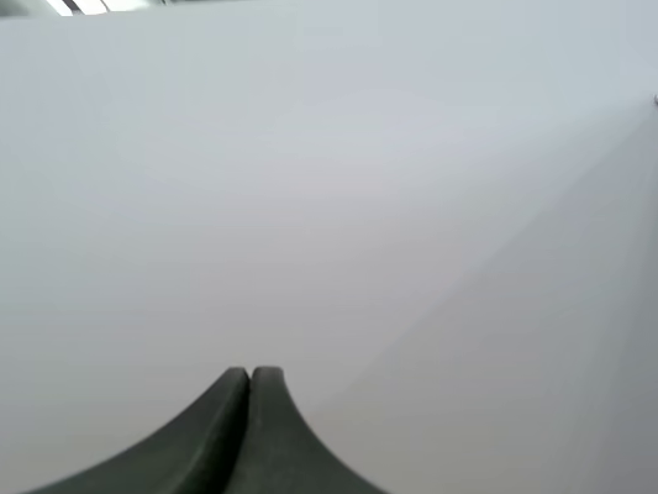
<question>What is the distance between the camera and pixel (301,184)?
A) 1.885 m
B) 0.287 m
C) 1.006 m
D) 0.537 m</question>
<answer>D)</answer>
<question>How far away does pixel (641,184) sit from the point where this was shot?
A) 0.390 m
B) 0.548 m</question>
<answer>B)</answer>
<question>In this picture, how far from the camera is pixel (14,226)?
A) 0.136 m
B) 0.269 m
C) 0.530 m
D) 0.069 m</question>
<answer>C)</answer>
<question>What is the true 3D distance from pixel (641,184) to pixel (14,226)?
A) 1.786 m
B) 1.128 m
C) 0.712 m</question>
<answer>C)</answer>
